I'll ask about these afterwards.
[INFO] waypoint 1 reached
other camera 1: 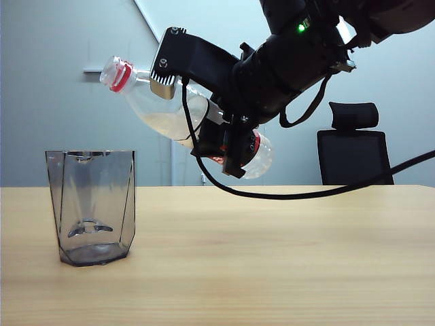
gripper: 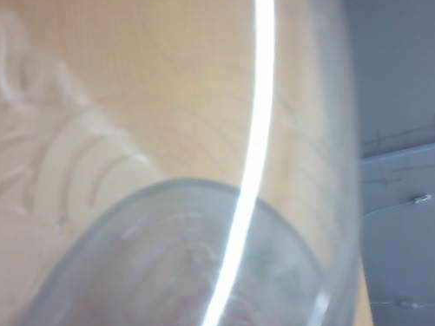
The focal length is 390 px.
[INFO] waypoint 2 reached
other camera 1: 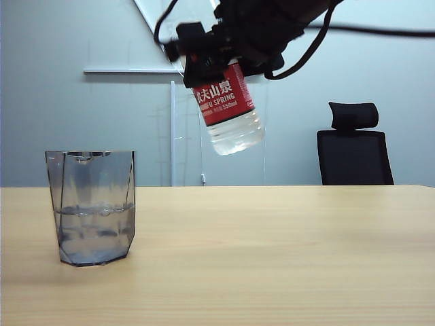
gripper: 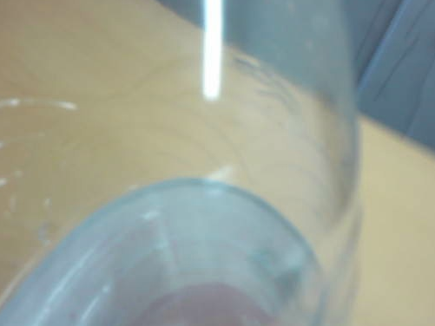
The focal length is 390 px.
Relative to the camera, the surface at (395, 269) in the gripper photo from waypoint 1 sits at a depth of 1.65m.
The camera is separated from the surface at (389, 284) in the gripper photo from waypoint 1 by 1.66m.
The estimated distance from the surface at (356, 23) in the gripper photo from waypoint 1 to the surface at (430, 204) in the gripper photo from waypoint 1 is 0.90m.
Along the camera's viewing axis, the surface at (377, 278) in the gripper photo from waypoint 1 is 1.69m out.
